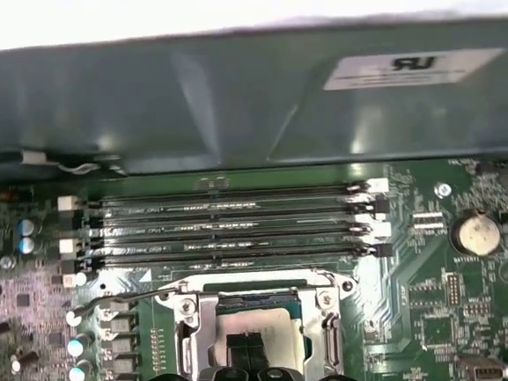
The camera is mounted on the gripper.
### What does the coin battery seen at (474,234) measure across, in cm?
around 2.3 centimetres

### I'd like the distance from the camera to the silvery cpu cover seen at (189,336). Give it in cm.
around 17.3 centimetres

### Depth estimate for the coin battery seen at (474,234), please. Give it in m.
around 0.172 metres

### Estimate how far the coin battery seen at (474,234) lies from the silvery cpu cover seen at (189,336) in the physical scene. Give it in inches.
around 5.9 inches

